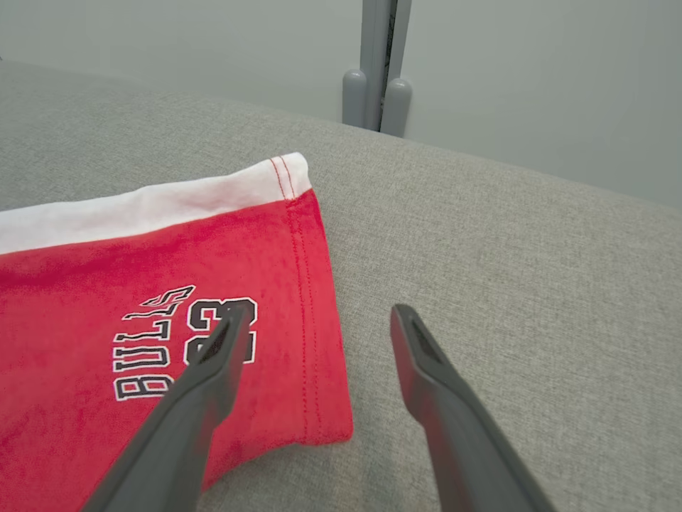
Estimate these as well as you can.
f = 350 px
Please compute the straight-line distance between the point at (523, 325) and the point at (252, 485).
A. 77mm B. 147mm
B
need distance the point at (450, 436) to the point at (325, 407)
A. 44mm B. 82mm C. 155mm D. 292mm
B
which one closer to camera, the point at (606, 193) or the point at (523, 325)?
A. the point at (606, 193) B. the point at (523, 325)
B
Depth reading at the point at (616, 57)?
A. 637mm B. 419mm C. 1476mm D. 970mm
B
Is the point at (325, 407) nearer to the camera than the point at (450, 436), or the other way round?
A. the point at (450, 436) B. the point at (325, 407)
A
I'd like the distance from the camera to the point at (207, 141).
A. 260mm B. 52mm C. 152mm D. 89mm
A
